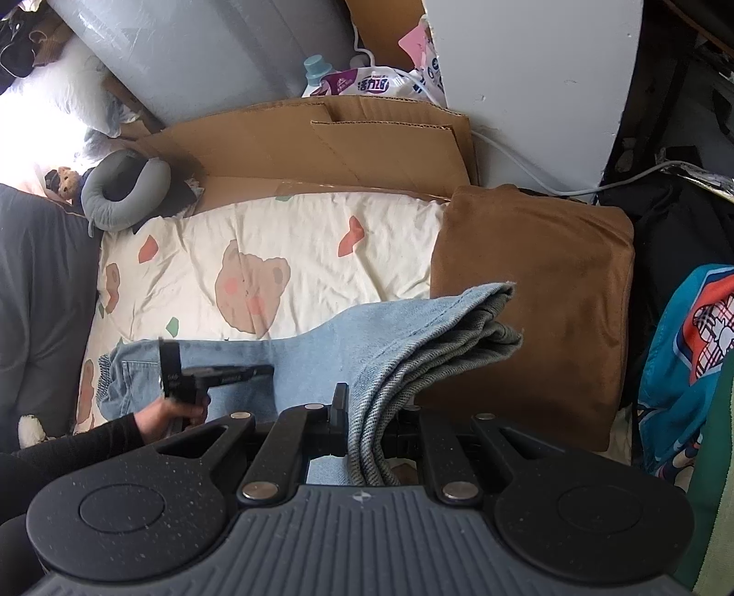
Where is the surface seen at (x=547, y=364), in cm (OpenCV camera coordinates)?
(20.8, 6.2, 33.7)

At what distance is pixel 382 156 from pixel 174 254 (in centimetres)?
54.9

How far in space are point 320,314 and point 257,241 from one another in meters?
0.228

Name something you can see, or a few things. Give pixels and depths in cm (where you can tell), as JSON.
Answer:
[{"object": "bunched leg hems", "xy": [458, 330]}, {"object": "grey neck pillow", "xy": [119, 193], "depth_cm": 71.6}, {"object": "teal printed cloth", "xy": [688, 349]}, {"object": "brown cushion", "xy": [541, 284], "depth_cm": 35.0}, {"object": "bear-print bedsheet", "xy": [284, 239], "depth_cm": 63.6}]

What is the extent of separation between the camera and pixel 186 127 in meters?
0.621

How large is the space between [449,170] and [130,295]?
2.610ft

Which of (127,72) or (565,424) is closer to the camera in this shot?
(565,424)

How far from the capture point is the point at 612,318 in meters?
0.324

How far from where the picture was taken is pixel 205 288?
0.661 m

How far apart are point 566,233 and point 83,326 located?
1150mm

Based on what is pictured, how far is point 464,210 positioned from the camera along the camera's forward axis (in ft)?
1.362

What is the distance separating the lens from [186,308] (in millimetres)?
665

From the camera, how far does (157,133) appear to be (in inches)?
25.73

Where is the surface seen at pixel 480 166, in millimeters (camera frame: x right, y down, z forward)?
(178, -213, 451)

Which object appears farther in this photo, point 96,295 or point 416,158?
point 96,295

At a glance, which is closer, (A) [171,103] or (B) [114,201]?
(A) [171,103]

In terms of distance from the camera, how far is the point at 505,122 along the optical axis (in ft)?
1.188

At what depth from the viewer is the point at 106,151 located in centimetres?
69.4
